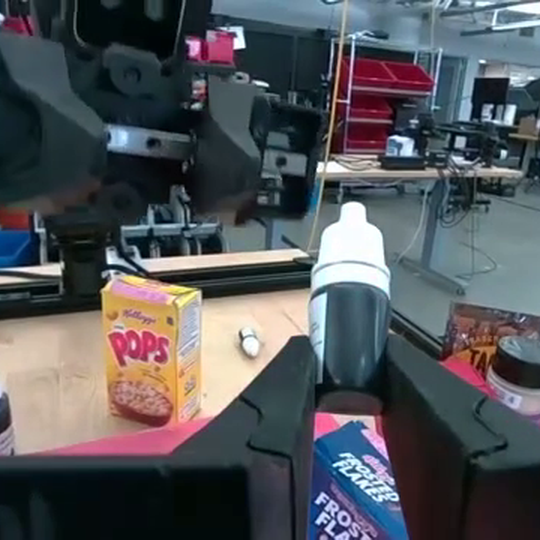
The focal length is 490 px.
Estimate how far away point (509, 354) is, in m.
0.359
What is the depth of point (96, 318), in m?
0.612
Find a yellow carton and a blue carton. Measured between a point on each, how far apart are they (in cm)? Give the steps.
Yellow carton: pixel (150, 308), depth ≈ 38.9 cm
Blue carton: pixel (354, 507), depth ≈ 20.9 cm
Difference in the image plane ≈ 15.9 cm
Depth difference = 38.9 - 20.9 = 18.0 cm
Straight-line distance = √(difference in the image plane² + depth difference²) = √(15.9² + 18.0²) = 24.0 cm
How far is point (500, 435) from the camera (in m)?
0.062
